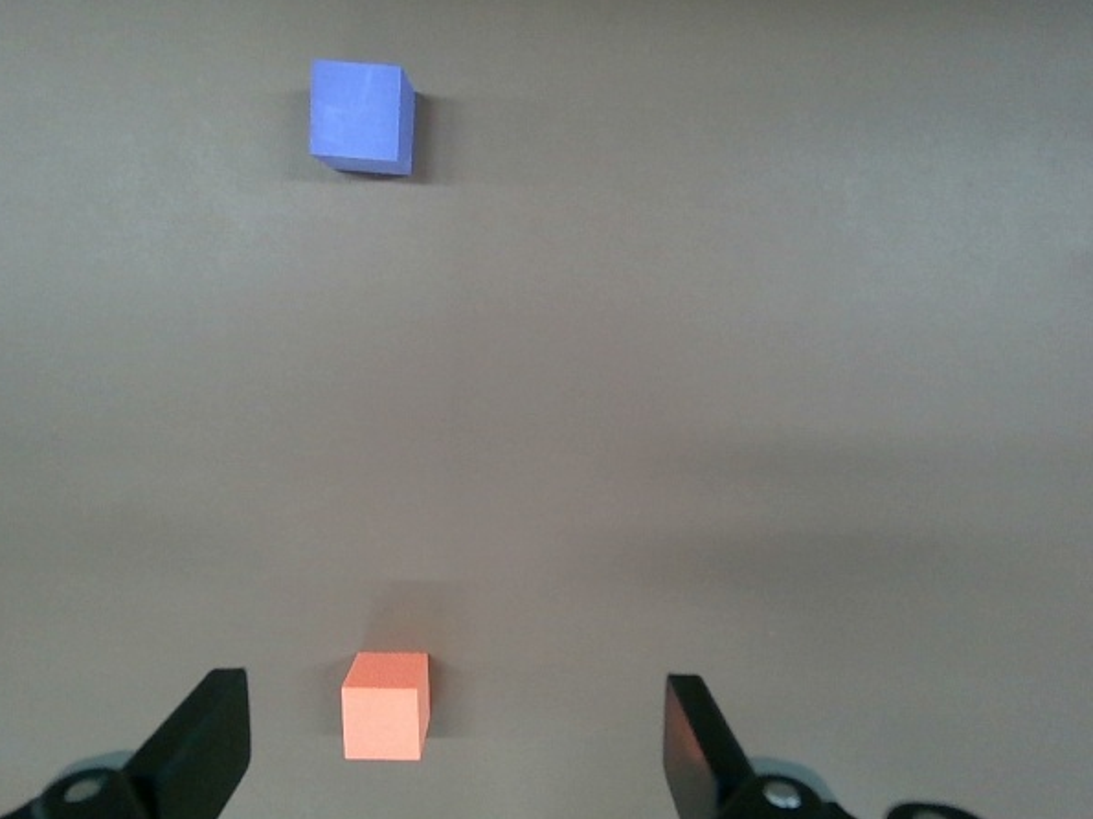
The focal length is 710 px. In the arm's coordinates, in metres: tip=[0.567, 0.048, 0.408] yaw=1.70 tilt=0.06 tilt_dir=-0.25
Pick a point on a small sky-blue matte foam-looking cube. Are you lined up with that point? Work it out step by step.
Small sky-blue matte foam-looking cube: at (360, 103)
Where the gripper would land: (501, 418)
Offset right in the image ≈ -0.089 m
Offset up in the image ≈ 0.221 m
Image right, in the arm's axes = (cos(yaw), sin(yaw)) = (cos(1.70), sin(1.70)) = (-0.129, 0.992)
Image up, in the arm's axes = (-sin(yaw), cos(yaw)) = (-0.992, -0.129)
Move = offset right · image right + offset up · image up = -0.089 · (-0.129, 0.992) + 0.221 · (-0.992, -0.129) = (-0.208, -0.117) m
New position = tip + move = (0.567, 0.048) + (-0.208, -0.117) = (0.359, -0.069) m
Distance to move = √((-0.208)² + (-0.117)²) = 0.239 m
Lined up (within 0.02 m)? 0.239 ≥ 0.02, so no
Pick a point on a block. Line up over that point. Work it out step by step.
Block: at (384, 691)
Where the gripper would land: (501, 418)
Offset right in the image ≈ -0.093 m
Offset up in the image ≈ -0.207 m
Image right, in the arm's axes = (cos(yaw), sin(yaw)) = (cos(1.70), sin(1.70)) = (-0.129, 0.992)
Image up, in the arm's axes = (-sin(yaw), cos(yaw)) = (-0.992, -0.129)
Move = offset right · image right + offset up · image up = -0.093 · (-0.129, 0.992) + (-0.207) · (-0.992, -0.129) = (0.217, -0.066) m
New position = tip + move = (0.567, 0.048) + (0.217, -0.066) = (0.784, -0.018) m
Distance to move = √(0.217² + (-0.066)²) = 0.227 m
Lined up to begin with (within 0.02 m)? 0.227 ≥ 0.02, so no
